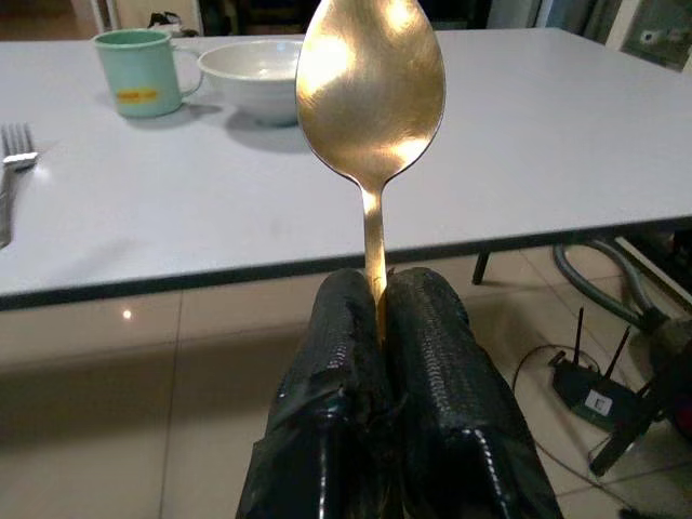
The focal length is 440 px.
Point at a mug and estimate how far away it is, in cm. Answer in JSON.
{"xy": [135, 56], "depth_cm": 44.0}
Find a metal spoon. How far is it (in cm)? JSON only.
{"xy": [371, 70], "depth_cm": 11.7}
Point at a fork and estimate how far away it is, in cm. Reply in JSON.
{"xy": [20, 151], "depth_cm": 40.1}
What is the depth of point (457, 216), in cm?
34.6
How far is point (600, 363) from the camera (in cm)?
100.2
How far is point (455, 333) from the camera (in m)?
0.069
